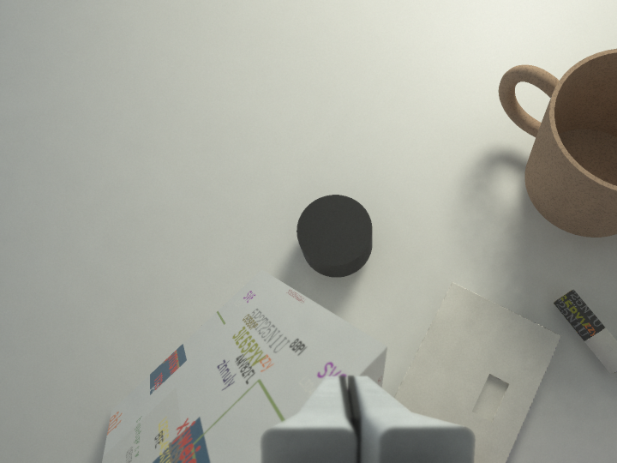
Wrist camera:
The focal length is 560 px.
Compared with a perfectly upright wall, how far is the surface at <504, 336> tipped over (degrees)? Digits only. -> 90
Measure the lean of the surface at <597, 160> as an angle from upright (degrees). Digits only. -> 90
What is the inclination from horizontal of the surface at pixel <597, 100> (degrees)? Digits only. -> 86
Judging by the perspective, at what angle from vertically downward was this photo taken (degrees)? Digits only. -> 21
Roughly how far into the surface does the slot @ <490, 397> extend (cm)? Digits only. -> 0.3
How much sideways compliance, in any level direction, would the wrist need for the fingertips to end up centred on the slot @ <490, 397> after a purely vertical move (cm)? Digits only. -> 7.6
